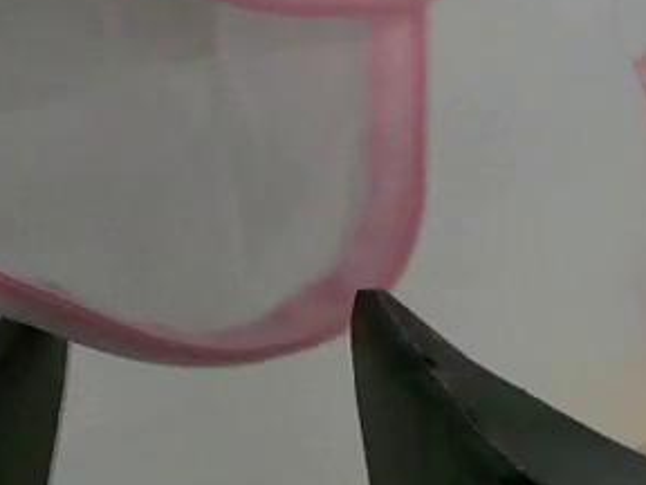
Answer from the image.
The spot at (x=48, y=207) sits 22.5 cm from the camera.
